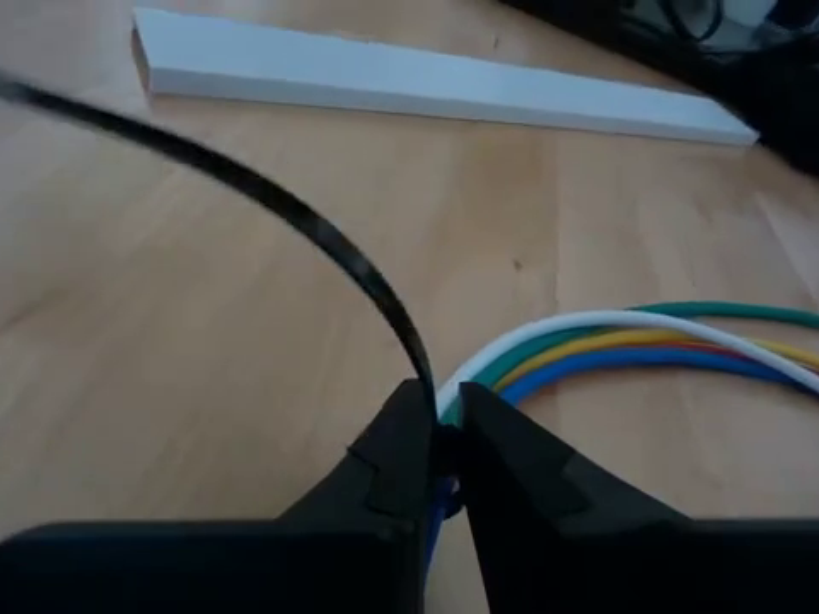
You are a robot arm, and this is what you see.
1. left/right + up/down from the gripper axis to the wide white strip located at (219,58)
3.0 in to the left, 2.9 in up
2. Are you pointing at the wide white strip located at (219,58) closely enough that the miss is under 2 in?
no
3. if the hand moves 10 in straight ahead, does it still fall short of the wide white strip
no
